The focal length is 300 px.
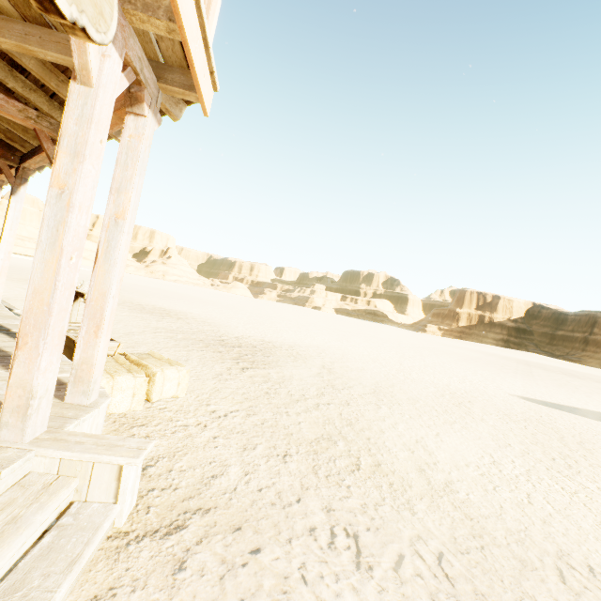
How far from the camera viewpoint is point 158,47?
94.9 inches

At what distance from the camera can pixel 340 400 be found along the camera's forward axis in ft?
18.2

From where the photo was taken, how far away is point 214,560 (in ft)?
5.89

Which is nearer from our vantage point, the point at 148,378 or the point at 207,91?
the point at 207,91

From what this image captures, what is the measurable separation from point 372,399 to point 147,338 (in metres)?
5.61

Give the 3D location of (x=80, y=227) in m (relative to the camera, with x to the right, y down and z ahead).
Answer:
(-1.42, -0.47, 1.94)

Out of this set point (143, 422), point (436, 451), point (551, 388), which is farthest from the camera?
point (551, 388)

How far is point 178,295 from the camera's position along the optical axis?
105ft

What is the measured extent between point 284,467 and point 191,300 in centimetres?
2544

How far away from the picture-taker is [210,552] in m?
1.84

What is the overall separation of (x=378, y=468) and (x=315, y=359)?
20.2 ft

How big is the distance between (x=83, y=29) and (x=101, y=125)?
723 millimetres

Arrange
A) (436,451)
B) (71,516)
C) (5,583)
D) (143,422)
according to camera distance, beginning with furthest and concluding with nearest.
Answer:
(436,451), (143,422), (71,516), (5,583)

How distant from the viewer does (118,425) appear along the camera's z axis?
311 centimetres

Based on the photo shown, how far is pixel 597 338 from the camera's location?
69.2 meters

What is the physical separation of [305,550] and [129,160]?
324 centimetres

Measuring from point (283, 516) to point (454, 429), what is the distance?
13.4 feet

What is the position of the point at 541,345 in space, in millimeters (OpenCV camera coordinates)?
(62071, 11495, 77438)

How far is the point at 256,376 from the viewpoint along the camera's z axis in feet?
20.0

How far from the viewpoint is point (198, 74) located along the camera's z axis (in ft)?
7.52

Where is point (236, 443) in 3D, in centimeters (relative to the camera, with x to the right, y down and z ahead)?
(-69, 153, 322)

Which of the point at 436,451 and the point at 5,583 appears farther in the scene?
the point at 436,451

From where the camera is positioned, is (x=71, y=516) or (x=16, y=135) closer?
(x=71, y=516)
